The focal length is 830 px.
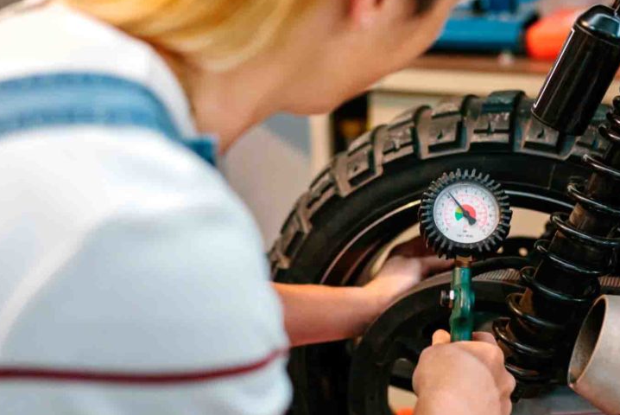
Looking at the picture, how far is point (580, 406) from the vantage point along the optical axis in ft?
2.43

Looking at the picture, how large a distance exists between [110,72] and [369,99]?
1.31 metres

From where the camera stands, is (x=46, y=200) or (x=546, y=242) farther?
(x=546, y=242)

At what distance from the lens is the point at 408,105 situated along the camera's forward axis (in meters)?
1.61

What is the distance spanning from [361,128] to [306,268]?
0.98 m

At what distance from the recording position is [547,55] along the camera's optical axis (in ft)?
4.94

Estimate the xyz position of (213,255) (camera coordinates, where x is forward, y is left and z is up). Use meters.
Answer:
(0.37, 0.04, -0.02)

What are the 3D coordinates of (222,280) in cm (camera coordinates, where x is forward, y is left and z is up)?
(37, 4, -3)

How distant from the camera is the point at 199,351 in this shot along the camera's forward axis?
37cm

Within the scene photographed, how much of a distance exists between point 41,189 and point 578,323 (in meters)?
0.49

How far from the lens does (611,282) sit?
2.38ft

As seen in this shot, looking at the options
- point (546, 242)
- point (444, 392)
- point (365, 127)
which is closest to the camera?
point (444, 392)

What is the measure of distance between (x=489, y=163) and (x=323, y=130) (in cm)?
101

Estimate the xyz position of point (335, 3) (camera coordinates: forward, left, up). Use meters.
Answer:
(0.46, -0.01, 0.11)

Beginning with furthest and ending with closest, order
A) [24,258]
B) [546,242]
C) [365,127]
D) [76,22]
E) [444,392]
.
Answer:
1. [365,127]
2. [546,242]
3. [444,392]
4. [76,22]
5. [24,258]

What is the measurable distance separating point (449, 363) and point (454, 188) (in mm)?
153

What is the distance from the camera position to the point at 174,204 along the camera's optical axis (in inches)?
14.2

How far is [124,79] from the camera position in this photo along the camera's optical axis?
16.0 inches

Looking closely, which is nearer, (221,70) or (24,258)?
(24,258)

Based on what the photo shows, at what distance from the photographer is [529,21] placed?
1.62m

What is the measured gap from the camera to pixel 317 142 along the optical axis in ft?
5.80

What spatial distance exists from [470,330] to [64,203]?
0.41 m

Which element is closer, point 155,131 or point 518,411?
point 155,131
